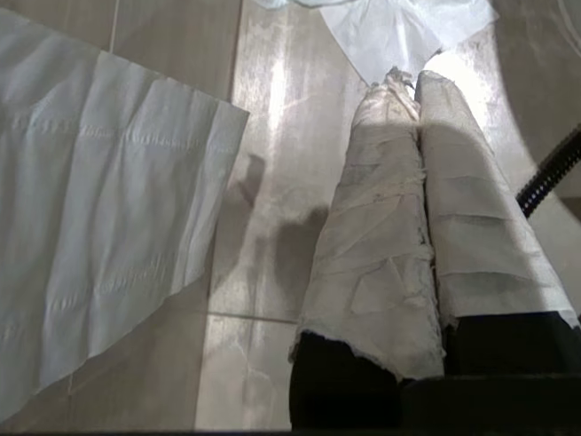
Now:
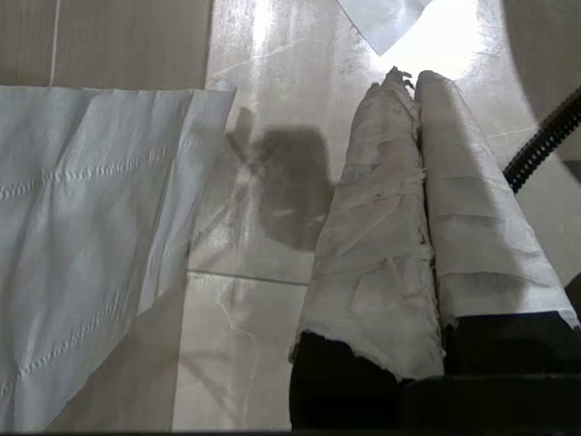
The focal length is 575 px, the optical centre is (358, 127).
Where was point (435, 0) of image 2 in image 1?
[436, 54]
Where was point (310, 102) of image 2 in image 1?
[323, 150]
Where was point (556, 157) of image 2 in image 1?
[554, 196]
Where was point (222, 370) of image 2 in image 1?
[239, 413]
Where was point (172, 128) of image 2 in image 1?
[209, 129]
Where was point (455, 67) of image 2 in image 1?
hidden
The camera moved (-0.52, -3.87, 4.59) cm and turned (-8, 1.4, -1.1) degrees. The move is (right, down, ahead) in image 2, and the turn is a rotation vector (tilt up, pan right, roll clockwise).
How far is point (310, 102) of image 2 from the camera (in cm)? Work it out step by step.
In image 1: (323, 150)
Lens distortion: small
With the camera's turn undone = (323, 150) rotated by (8, -1.4, 1.1) degrees = (309, 69)
Disparity in y = 69 - 102 = -33 px
Pixels from centre = 69 - 127 = -58 px
Depth = (focal length · move down - pixels from centre · move ahead) / disparity = (575 · (-3.87) - (-58) · 4.59) / (-33) = (-2225.25 - (-266.22)) / (-33) = -1959.03 / (-33) = 59.4 cm
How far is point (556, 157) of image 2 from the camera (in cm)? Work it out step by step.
In image 1: (554, 196)
Lens distortion: small
With the camera's turn undone = (554, 196) rotated by (8, -1.4, 1.1) degrees = (536, 119)
Disparity in y = 119 - 157 = -38 px
Pixels from centre = 119 - 127 = -8 px
Depth = (focal length · move down - pixels from centre · move ahead) / disparity = (575 · (-3.87) - (-8) · 4.59) / (-38) = (-2225.25 - (-36.72)) / (-38) = -2188.53 / (-38) = 57.6 cm
